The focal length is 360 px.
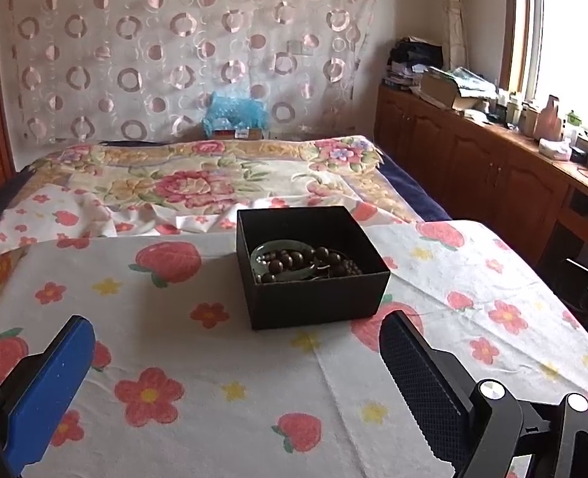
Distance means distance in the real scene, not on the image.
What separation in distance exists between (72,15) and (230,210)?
163.3 centimetres

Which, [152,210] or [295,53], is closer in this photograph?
[152,210]

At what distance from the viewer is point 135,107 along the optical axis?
6.105 feet

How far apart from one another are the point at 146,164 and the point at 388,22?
182.8 cm

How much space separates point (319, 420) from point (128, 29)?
6.910ft

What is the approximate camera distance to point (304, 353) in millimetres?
304

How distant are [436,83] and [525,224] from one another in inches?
35.65

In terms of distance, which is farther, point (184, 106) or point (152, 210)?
point (184, 106)

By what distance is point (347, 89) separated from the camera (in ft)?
7.09

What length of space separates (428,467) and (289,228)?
289 mm

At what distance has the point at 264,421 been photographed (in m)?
0.24

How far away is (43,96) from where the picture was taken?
5.314 feet

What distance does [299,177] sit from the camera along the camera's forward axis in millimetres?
1289

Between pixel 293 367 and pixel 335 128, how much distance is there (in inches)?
85.81

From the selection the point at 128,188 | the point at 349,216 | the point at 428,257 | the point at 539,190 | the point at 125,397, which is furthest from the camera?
the point at 539,190

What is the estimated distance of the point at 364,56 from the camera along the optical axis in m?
2.09

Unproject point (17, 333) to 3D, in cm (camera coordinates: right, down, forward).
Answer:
(-26.0, 9.8, 25.8)

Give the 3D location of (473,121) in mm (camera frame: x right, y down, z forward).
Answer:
(892, -542, 1513)

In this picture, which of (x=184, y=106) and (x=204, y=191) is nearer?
(x=204, y=191)

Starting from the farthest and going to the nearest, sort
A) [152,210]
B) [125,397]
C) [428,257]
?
[152,210] → [428,257] → [125,397]

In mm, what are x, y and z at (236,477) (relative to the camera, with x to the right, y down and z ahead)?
(-32, 164, 202)

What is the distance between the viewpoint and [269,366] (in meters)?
0.29

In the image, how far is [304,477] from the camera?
20.8 centimetres
